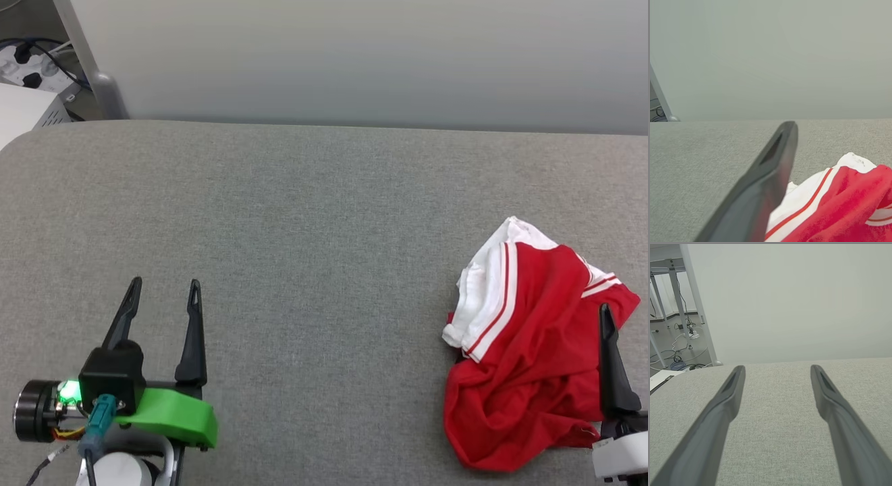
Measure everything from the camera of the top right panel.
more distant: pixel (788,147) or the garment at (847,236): garment at (847,236)
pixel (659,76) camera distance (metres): 0.893
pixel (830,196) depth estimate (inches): 9.7
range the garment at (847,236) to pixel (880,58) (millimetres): 510
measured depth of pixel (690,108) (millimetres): 916
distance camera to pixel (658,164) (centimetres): 44.5
